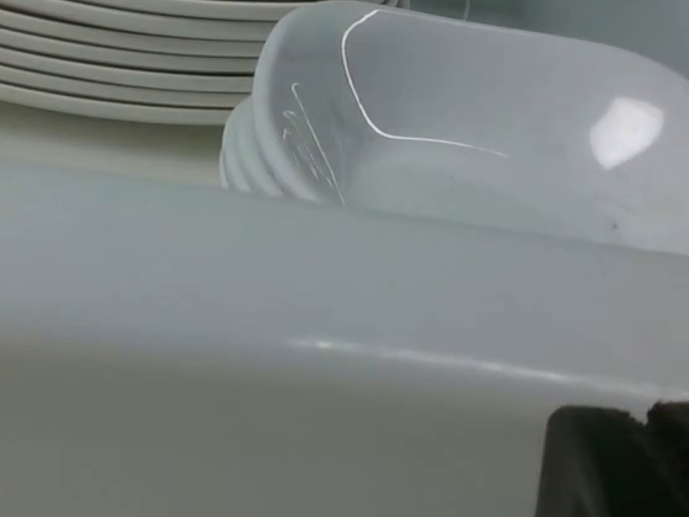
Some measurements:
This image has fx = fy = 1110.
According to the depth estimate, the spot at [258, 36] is 35.9 cm from the camera.
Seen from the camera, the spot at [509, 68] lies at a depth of 31.1 cm.
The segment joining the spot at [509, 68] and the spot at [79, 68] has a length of 14.3 cm.
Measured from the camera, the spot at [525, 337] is 12.6 cm away.
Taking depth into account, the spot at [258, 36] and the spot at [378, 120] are 7.9 cm apart.
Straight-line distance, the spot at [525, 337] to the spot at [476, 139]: 18.6 cm.
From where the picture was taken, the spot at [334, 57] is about 29.3 cm away.
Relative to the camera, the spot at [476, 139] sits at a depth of 30.7 cm.
